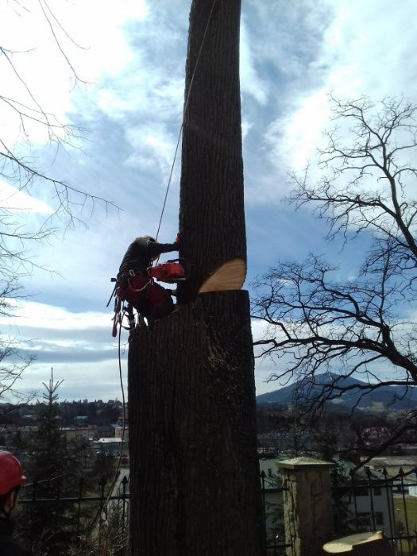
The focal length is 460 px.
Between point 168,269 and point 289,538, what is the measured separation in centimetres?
408

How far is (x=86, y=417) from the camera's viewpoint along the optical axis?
24.9 metres

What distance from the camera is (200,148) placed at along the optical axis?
3.01m

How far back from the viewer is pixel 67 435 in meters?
17.1

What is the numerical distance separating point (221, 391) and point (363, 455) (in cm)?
721

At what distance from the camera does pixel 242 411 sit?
2.39 meters

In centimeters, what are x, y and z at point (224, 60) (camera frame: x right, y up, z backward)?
(11, 151, -321)

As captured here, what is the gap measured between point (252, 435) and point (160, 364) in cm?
60

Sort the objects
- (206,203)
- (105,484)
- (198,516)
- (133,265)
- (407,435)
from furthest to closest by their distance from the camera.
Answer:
(407,435)
(105,484)
(133,265)
(206,203)
(198,516)

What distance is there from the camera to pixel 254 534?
225 centimetres

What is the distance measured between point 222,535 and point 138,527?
1.44 feet

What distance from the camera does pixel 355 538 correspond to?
15.2ft

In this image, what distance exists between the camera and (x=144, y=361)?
250cm

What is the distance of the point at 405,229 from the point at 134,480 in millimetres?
7286

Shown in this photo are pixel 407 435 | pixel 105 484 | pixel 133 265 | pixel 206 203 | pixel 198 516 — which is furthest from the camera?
pixel 407 435

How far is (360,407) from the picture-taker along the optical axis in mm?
9141

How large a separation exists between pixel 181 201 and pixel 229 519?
1.85 m

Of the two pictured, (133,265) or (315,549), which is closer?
(133,265)

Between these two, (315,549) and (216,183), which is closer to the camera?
(216,183)

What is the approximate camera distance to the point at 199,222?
2832 millimetres

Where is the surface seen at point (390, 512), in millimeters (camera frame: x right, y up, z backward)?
(2208, -2850, -5613)

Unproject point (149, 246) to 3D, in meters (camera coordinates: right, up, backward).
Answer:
(-0.44, 0.23, -3.43)

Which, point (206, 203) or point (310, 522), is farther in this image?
point (310, 522)
